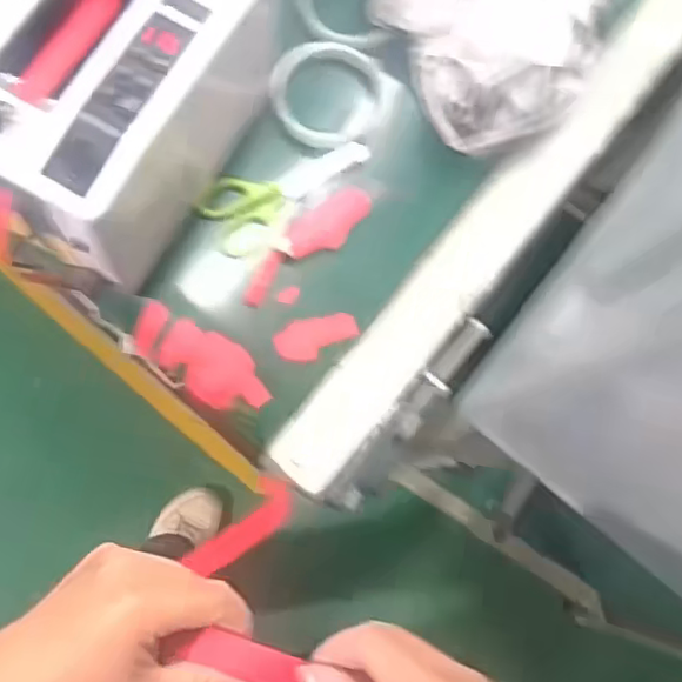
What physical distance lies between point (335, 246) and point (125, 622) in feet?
1.043

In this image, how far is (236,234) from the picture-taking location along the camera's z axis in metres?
0.553

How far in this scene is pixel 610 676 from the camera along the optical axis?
133.9 centimetres

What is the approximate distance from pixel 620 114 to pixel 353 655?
0.471 m

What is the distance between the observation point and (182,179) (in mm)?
516

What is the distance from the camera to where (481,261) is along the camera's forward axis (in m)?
0.563

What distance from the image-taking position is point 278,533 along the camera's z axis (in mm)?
1087

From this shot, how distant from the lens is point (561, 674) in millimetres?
1392

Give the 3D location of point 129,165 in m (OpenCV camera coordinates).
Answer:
(-0.120, -0.099, 0.400)

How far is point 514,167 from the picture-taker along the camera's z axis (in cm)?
58.8

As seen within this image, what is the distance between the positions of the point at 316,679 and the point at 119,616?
0.284ft

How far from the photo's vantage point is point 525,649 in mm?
1437

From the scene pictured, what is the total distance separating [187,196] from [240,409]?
16.0 centimetres

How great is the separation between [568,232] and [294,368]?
233 millimetres

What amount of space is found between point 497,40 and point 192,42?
229 mm

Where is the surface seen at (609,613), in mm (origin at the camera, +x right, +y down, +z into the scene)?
(374, 388, 1139)

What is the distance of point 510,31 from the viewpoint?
531mm

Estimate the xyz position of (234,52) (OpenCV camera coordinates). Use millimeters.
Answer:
(-78, -203, 509)
